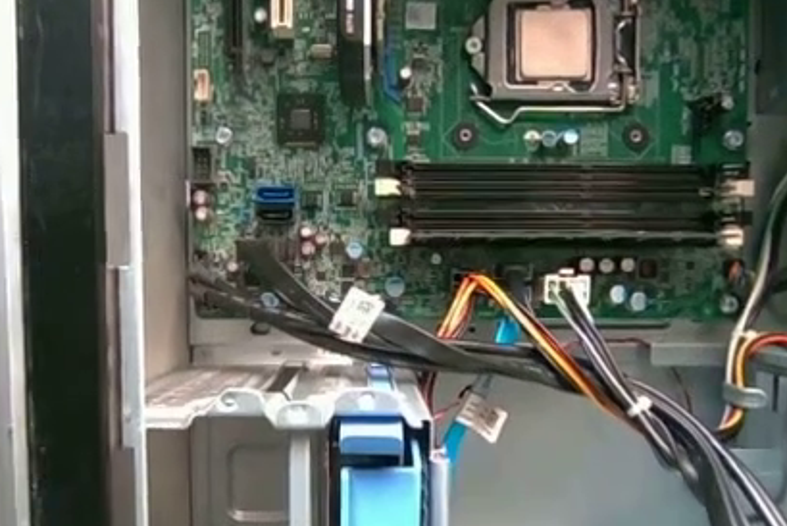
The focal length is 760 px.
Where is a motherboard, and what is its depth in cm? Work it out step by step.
Pixel: (468, 64)
Opposite edges: (191, 92), (747, 92)
Size in pixels = 747 - 191 = 556 px
Actual size: about 24.3 cm
Distance = focal length * actual size / size in pixels = 760 * 24.3 / 556 = 33.2 cm
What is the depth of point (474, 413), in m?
0.30
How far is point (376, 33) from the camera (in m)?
0.26
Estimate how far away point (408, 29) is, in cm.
32.9
